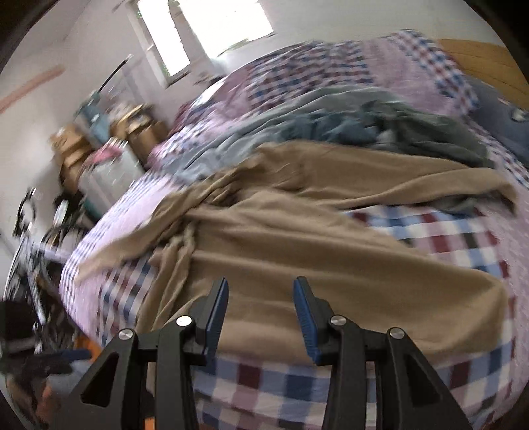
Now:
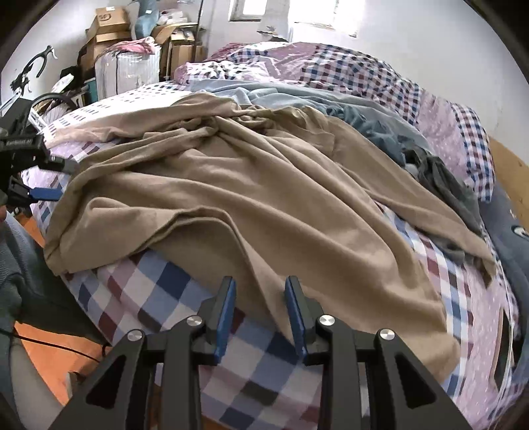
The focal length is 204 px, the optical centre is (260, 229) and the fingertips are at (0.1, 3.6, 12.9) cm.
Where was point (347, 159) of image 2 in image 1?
[318, 178]
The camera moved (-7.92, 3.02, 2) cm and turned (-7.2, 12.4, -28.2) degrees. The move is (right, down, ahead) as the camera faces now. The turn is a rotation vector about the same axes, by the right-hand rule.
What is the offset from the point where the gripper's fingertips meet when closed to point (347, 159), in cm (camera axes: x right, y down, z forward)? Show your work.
Same point in image 1: (318, 178)
Lens distortion: too large to triangulate
Estimated depth ~ 30.0 cm
Right of the camera ~ 14.3 cm
Down from the camera ~ -11.5 cm
Offset = (right, down, depth) - fingertips = (14.3, -11.5, 30.0) - (0.1, 3.6, 12.9) = (14.2, -15.1, 17.1) cm
Is that point where the fingertips would close? no
